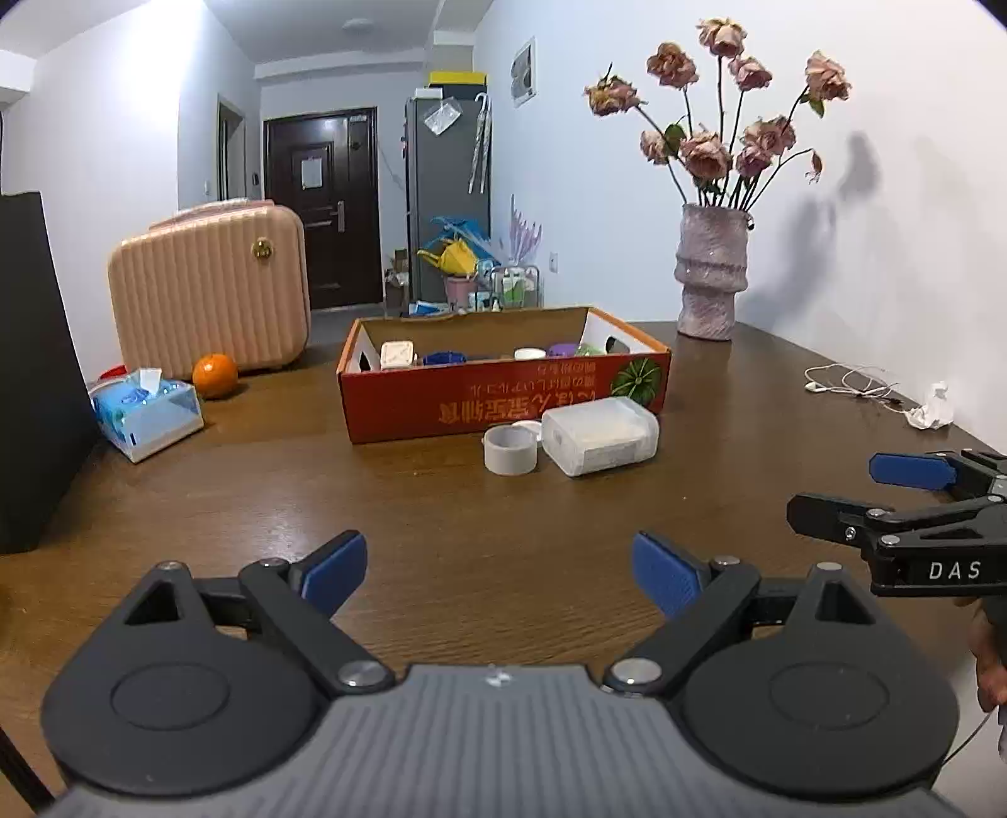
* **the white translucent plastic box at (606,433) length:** 10 cm
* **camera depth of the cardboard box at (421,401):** 43 cm
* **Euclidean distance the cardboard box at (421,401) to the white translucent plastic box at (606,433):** 17 cm
